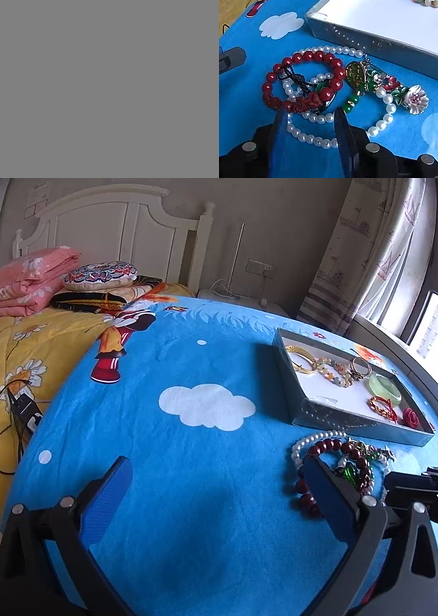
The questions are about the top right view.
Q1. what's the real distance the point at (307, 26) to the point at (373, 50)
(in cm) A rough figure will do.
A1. That's roughly 11 cm.

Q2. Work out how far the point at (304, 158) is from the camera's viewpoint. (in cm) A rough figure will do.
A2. It's roughly 14 cm from the lens.

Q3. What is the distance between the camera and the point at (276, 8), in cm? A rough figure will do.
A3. Roughly 29 cm.

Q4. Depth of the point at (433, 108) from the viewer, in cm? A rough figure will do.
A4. Depth: 12 cm.

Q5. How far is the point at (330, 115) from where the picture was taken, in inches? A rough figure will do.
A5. 6 in.

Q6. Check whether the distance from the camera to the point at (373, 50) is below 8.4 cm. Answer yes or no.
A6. no

